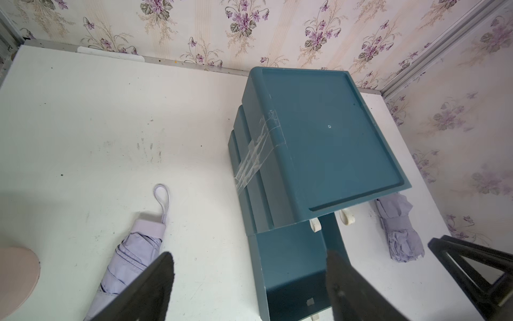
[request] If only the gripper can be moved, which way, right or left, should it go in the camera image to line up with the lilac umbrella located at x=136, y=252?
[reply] Left
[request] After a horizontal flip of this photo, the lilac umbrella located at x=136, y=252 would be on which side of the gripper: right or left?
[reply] Right
